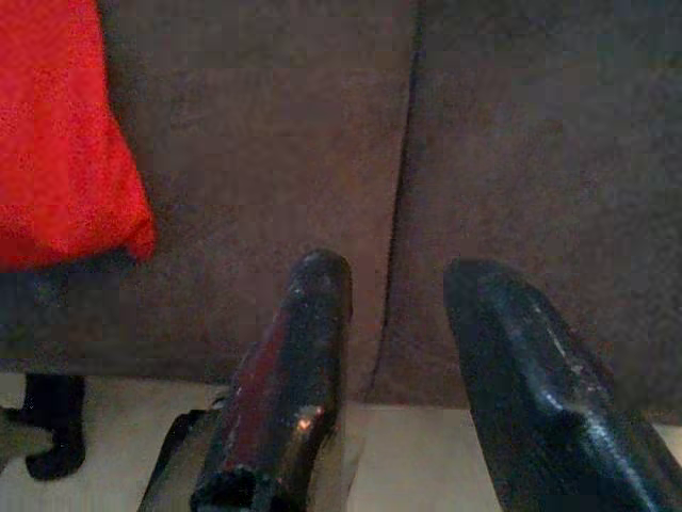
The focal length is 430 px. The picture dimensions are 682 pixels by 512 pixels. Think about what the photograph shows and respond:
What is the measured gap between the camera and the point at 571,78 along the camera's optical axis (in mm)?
262

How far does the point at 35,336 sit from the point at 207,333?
0.307 feet

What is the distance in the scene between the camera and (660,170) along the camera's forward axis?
25.8 centimetres

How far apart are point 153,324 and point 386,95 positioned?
0.193 meters

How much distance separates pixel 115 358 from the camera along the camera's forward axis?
0.840 feet

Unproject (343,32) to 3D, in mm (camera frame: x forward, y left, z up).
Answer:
(256, -1, 130)

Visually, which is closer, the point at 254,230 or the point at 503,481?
the point at 503,481

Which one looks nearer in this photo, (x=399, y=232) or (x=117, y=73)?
(x=117, y=73)

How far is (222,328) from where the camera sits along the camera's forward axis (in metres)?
0.252

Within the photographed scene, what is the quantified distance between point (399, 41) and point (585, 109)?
120mm

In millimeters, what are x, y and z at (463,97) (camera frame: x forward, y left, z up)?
(264, -74, 94)

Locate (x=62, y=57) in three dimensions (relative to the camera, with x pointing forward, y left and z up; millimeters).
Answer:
(212, 138, 96)

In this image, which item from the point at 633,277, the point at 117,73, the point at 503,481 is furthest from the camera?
the point at 633,277

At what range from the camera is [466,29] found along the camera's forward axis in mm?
267

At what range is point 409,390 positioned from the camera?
276 mm

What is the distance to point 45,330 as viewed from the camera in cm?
24.0

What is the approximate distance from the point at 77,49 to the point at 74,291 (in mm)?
126

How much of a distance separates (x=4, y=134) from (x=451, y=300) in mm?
208

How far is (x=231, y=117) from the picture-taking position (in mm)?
231

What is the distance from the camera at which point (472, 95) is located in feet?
0.863

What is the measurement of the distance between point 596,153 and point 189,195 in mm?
236

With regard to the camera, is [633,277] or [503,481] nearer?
[503,481]

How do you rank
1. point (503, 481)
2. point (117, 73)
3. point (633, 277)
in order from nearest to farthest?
1. point (503, 481)
2. point (117, 73)
3. point (633, 277)
